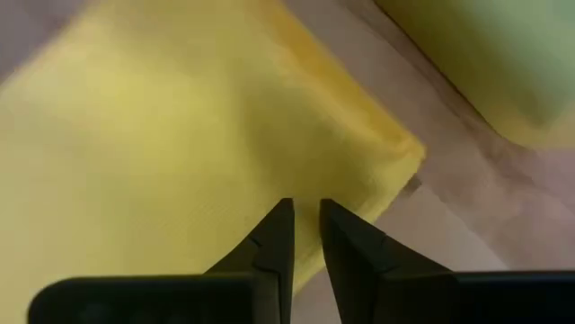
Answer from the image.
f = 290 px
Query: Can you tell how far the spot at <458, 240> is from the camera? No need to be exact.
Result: The camera is 12 cm from the spot at <458, 240>.
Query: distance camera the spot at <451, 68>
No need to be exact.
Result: Looks like 12 cm.
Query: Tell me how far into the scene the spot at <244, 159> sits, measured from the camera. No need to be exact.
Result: Somewhere near 12 cm.
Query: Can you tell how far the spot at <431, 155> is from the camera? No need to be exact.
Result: Close to 13 cm.
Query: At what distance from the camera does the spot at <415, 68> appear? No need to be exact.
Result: Depth: 13 cm.
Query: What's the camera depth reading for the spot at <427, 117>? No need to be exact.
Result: It's roughly 13 cm from the lens.
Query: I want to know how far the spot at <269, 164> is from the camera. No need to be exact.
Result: Depth: 12 cm.
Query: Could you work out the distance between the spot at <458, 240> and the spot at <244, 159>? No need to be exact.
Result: My estimate is 10 cm.
